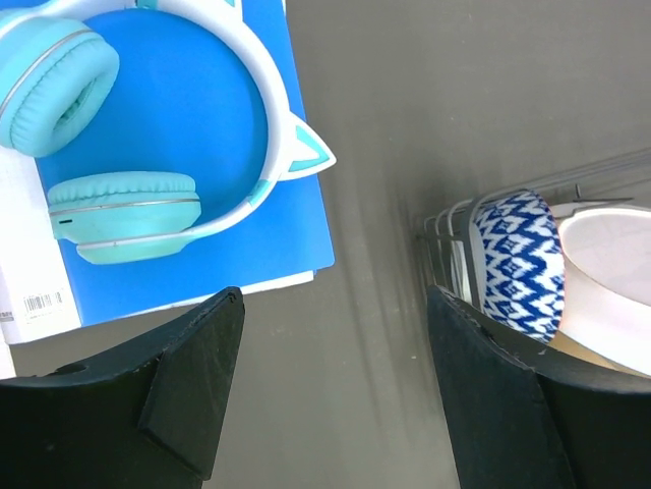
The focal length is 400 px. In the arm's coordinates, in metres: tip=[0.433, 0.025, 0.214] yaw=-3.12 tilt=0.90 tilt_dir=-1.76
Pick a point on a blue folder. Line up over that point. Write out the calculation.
Blue folder: at (181, 111)
Going straight down, the gripper lands at: (279, 268)
Error right in the picture ≈ -0.075 m
Error up in the picture ≈ 0.123 m
Picture right, in the arm's axes = (cos(yaw), sin(yaw)) = (cos(-3.12), sin(-3.12)) = (-1.000, -0.022)
Picture up, in the arm's axes = (-sin(yaw), cos(yaw)) = (0.022, -1.000)
Move = error right * picture right + error up * picture up = -0.075 * (-1.000, -0.022) + 0.123 * (0.022, -1.000) = (0.078, -0.121) m
Goal = tip + move = (0.433, 0.025) + (0.078, -0.121) = (0.511, -0.096) m
Distance to move = sqrt(0.078^2 + (-0.121)^2) = 0.144 m
Already lined up (within 0.02 m)? 0.144 >= 0.02, so no
